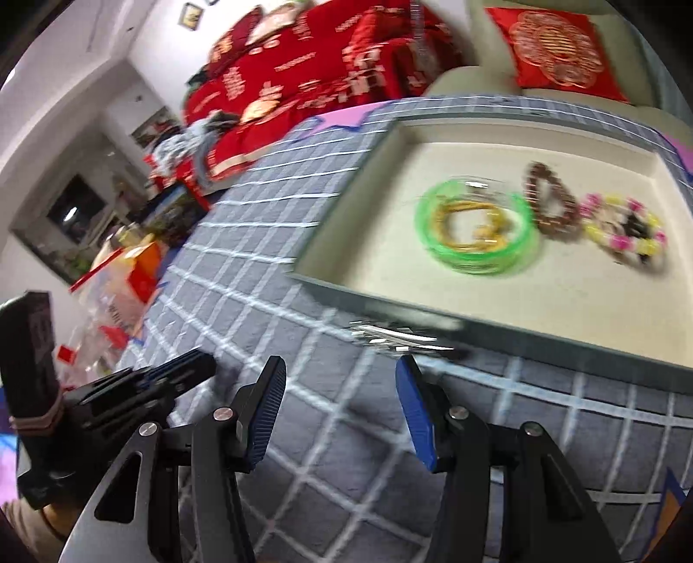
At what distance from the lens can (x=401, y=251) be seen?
0.173 m

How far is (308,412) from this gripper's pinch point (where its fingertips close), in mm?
38

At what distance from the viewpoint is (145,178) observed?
3256 millimetres

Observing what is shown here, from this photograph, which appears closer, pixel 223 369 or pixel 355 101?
pixel 223 369

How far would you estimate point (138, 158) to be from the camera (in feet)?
9.758

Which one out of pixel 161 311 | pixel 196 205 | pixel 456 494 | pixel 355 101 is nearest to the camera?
pixel 456 494

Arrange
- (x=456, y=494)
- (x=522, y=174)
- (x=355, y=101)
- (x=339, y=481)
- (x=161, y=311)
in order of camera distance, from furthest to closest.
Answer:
(x=355, y=101)
(x=161, y=311)
(x=522, y=174)
(x=339, y=481)
(x=456, y=494)

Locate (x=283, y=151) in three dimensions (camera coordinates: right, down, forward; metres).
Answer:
(-0.095, -0.246, 0.398)

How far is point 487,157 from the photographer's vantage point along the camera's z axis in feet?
0.614

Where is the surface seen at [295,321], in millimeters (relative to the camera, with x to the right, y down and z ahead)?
(-30, 17, 183)

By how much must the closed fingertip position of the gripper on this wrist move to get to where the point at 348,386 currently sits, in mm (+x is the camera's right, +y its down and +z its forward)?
(4, 13, 12)

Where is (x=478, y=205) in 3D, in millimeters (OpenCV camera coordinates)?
(97, -64, 160)

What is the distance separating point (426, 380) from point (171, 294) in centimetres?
32.0

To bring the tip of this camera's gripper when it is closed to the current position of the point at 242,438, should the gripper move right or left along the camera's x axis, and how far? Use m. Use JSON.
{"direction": "left", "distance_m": 0.029}

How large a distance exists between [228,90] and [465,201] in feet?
7.467

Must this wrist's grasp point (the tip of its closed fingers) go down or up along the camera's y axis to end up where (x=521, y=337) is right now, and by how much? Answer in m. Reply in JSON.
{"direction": "up", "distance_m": 0.020}

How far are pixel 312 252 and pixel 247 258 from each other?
0.113 m

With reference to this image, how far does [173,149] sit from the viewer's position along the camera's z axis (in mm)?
1805

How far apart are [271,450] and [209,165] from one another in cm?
181.4

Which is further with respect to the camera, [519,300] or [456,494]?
[519,300]

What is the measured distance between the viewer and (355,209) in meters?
0.198

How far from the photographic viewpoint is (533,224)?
13.0cm

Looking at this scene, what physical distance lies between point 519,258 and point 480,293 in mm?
35

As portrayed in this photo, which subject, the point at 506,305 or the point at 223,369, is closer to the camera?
the point at 506,305

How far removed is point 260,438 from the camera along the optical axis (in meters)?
0.072

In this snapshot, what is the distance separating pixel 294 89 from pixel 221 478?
181.3 cm

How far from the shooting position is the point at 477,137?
0.653ft
